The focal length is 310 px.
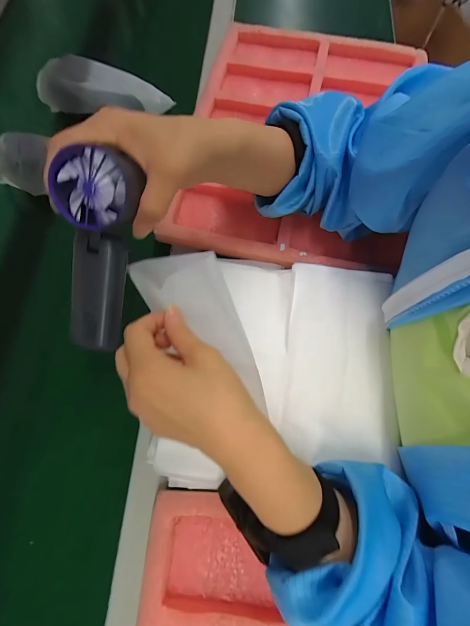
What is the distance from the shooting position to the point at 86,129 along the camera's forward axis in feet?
0.680

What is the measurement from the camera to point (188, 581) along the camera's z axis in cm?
29.0

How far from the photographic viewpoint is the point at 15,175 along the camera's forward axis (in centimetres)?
41.4

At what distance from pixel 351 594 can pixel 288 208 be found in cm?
33.1

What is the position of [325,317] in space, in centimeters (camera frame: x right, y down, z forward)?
(9.8, 0.4, 33.2)

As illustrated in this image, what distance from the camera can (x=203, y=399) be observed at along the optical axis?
20.4cm

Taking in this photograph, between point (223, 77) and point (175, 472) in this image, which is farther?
point (223, 77)

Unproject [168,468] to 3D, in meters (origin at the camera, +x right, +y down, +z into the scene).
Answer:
(-0.064, 0.149, 0.294)

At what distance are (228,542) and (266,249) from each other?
0.318 metres

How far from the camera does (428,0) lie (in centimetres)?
104.4

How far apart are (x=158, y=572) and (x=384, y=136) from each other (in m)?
0.437

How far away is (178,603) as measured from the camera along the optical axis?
10.73 inches

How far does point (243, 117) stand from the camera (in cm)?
48.0

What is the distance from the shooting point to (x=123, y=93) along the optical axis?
1.469ft

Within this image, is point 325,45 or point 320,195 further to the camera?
point 325,45

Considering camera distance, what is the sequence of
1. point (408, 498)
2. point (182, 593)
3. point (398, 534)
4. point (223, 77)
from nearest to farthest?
point (398, 534) < point (408, 498) < point (182, 593) < point (223, 77)

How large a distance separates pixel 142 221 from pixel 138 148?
5.0 cm

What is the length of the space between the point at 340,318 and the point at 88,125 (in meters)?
0.279

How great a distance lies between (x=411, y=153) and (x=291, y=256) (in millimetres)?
164

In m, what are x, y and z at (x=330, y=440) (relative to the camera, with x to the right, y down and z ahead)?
(0.093, 0.124, 0.299)

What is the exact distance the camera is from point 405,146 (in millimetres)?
250

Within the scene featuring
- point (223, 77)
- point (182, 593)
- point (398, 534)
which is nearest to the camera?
point (398, 534)

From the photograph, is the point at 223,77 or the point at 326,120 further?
the point at 223,77
